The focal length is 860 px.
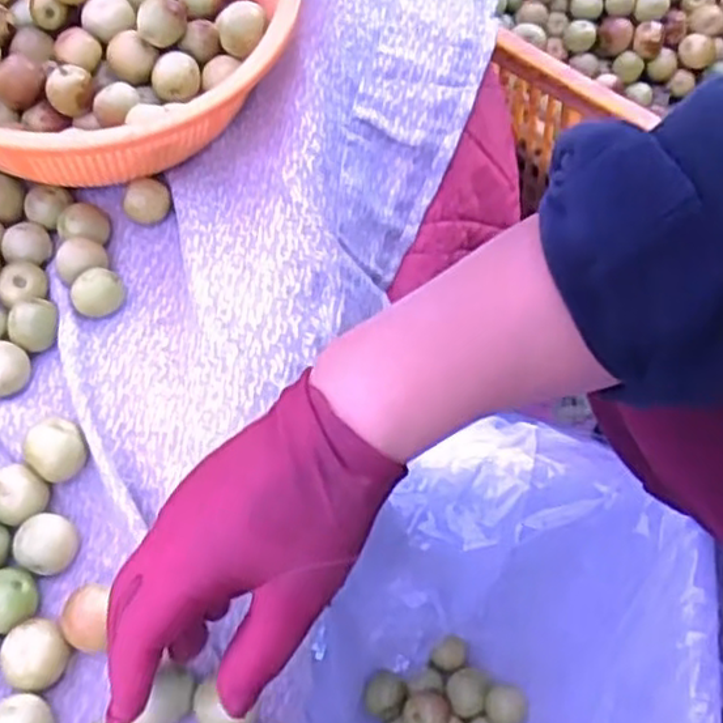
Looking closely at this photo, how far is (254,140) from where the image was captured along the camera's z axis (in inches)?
20.60

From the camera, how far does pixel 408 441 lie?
0.313 m

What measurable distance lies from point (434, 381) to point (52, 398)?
0.249 m

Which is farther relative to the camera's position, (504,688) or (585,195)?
(504,688)

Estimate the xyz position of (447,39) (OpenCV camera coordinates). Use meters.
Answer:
(0.058, -0.215, 0.561)

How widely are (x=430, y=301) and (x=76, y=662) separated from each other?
24.1 cm

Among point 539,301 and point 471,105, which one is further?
point 471,105

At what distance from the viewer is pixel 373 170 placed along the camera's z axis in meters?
0.536

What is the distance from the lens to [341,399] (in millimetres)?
316

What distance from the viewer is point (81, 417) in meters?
0.435

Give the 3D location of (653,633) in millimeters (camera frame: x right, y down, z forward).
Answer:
(167, 155, 519)

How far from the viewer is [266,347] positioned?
17.77 inches

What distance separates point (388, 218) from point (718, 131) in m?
0.267

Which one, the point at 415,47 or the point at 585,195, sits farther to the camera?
the point at 415,47

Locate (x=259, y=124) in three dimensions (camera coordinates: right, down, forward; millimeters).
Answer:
(-64, -149, 526)

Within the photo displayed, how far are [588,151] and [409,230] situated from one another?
0.251 meters

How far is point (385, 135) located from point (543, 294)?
26.1 cm

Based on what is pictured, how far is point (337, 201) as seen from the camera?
500 millimetres

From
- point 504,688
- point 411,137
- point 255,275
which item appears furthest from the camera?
point 504,688

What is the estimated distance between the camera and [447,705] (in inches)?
24.64

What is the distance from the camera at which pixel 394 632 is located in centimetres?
63.3

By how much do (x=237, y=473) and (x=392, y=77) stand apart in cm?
32.1

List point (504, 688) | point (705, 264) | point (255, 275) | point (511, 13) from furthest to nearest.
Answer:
point (511, 13), point (504, 688), point (255, 275), point (705, 264)
